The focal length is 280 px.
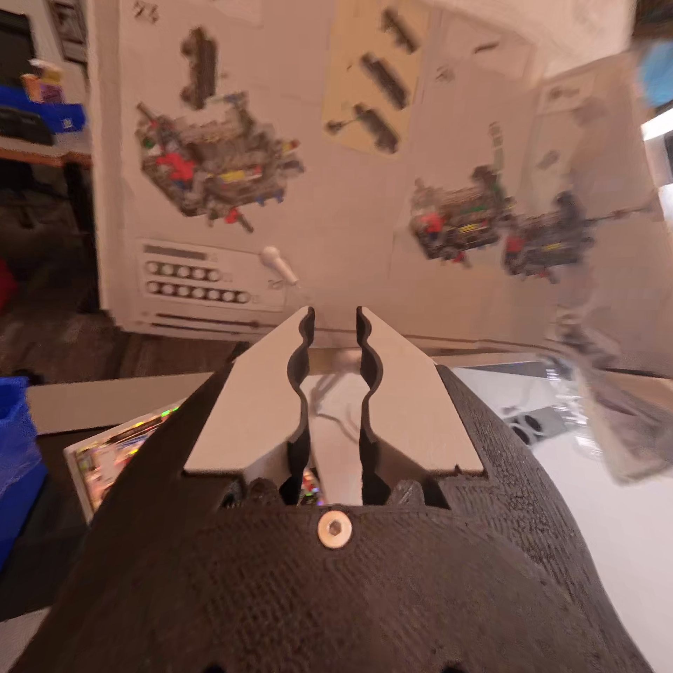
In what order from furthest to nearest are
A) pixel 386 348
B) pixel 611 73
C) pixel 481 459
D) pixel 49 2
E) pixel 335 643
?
pixel 49 2
pixel 611 73
pixel 386 348
pixel 481 459
pixel 335 643

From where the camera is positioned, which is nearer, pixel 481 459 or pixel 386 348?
pixel 481 459

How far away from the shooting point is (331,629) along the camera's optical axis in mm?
40

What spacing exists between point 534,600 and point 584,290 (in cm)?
21.0

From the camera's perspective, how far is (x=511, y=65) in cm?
17.0

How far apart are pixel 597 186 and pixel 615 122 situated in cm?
3.1

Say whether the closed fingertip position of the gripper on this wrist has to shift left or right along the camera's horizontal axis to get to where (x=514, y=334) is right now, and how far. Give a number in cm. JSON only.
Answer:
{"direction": "right", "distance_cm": 15.0}

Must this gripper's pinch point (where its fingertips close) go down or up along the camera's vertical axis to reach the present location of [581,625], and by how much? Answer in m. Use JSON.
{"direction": "down", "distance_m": 0.056}

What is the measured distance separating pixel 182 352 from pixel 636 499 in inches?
59.78

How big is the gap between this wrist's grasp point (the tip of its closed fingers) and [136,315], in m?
0.114

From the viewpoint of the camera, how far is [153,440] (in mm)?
70

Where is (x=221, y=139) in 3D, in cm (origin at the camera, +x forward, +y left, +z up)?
(14.4, 5.9, 10.1)

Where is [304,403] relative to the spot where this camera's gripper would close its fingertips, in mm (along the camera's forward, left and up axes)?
(-72, 9, -34)

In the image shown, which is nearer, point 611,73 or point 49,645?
point 49,645

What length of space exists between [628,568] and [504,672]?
0.430 m

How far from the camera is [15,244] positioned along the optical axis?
5.617ft

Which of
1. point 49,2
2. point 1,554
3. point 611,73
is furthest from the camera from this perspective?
point 49,2

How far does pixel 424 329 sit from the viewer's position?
208 millimetres

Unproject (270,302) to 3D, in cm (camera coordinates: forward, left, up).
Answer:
(17.1, 4.0, 2.0)

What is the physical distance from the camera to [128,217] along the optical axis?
145 millimetres

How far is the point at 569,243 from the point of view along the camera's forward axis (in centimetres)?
18.9

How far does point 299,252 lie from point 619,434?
232 mm

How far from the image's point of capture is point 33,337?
4.019ft

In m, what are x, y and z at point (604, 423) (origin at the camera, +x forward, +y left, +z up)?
(0.190, -0.180, -0.058)

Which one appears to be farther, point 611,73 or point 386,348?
point 611,73

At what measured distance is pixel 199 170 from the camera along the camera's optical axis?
0.145 meters

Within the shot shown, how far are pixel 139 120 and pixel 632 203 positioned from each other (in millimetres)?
263
